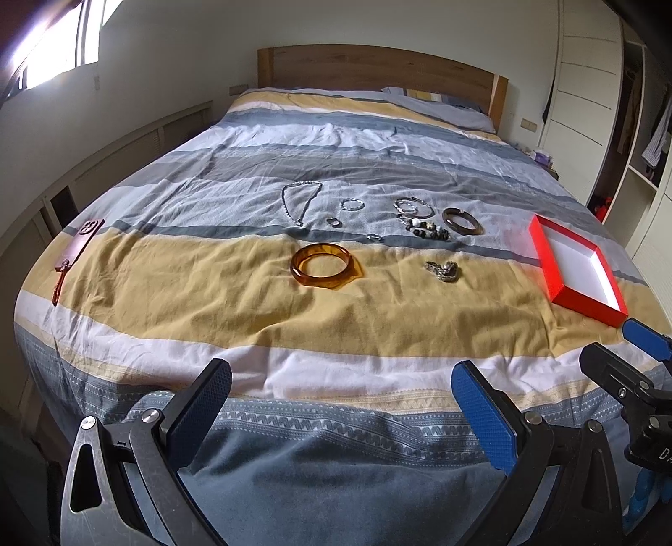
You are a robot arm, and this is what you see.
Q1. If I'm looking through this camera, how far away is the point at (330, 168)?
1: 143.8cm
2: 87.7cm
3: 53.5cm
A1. 3

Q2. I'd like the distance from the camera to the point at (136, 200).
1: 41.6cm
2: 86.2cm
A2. 1

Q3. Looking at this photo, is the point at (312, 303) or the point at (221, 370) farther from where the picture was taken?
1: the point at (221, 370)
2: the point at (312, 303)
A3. 2

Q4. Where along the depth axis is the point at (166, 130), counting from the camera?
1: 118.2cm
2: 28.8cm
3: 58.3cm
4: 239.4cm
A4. 1

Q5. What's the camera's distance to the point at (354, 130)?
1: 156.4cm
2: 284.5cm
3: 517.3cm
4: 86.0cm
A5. 4

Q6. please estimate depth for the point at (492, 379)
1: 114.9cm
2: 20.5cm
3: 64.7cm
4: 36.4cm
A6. 2

